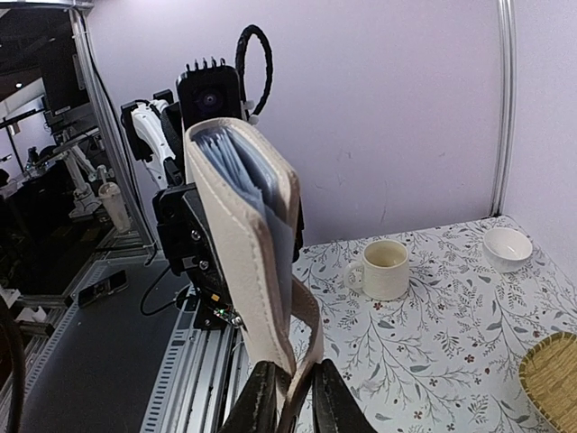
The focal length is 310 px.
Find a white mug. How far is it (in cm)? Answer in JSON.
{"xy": [375, 284], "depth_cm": 55.9}
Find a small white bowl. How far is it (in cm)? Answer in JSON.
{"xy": [508, 248], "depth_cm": 57.3}
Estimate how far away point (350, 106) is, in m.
0.667
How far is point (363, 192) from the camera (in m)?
0.774
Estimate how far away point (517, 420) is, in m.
0.292
